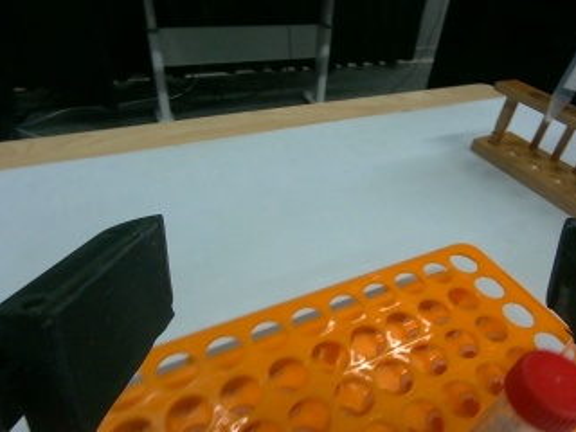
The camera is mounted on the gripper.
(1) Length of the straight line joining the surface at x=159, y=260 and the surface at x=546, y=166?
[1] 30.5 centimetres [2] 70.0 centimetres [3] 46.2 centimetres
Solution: 3
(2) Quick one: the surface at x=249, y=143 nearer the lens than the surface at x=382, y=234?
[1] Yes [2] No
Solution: 2
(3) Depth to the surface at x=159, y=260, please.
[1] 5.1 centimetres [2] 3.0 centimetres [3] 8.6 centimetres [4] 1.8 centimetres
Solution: 3
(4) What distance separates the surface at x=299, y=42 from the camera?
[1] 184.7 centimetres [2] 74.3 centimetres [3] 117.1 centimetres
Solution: 1
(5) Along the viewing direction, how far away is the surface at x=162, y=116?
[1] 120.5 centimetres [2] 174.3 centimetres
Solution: 2
